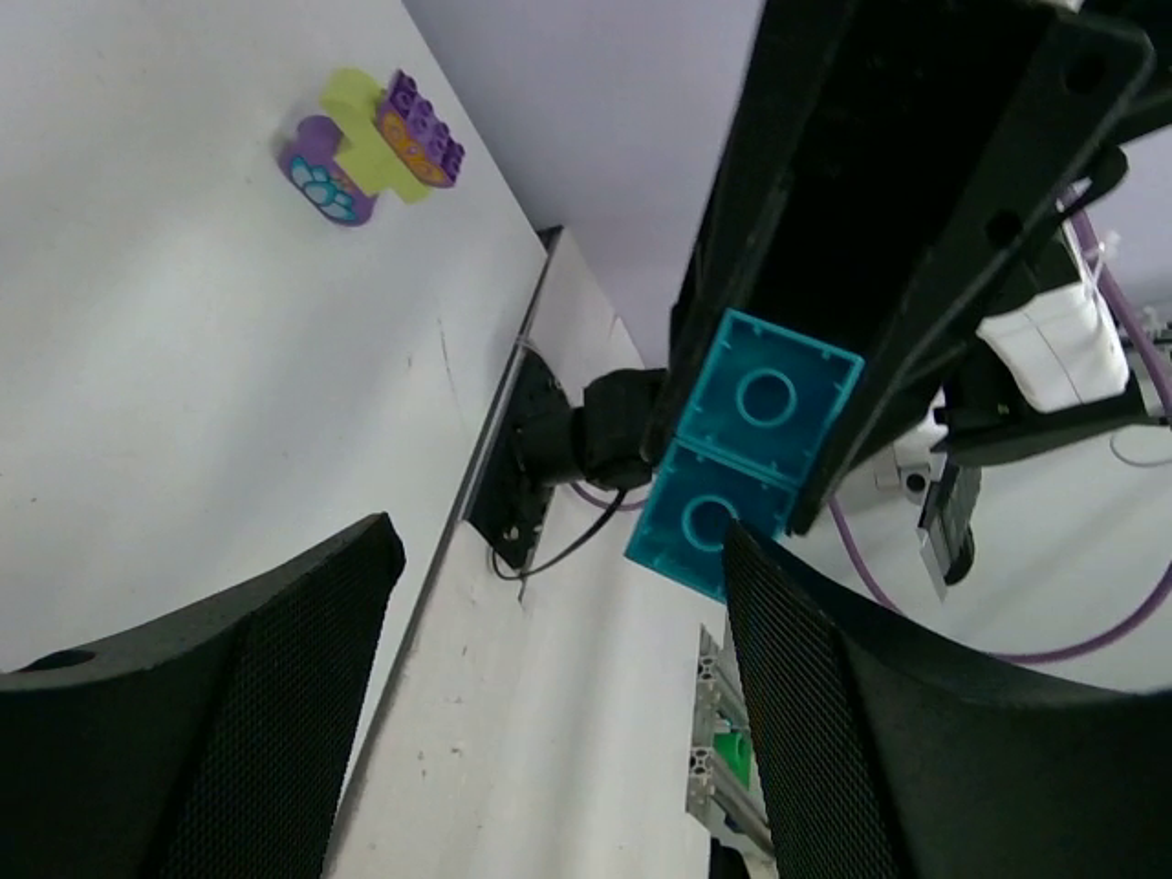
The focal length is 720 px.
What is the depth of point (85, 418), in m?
0.31
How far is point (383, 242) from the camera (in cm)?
51.5
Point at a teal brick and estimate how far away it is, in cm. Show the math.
Location: (751, 449)
Edges: (689, 586), (796, 334)
Apparent size = sqrt((796 - 689)^2 + (586 - 334)^2) = 274 px
Physical size ≈ 6.3 cm
Distance = focal length * physical size / apparent size = 720 * 6.3 / 274 = 16.6 cm
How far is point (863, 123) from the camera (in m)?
0.18
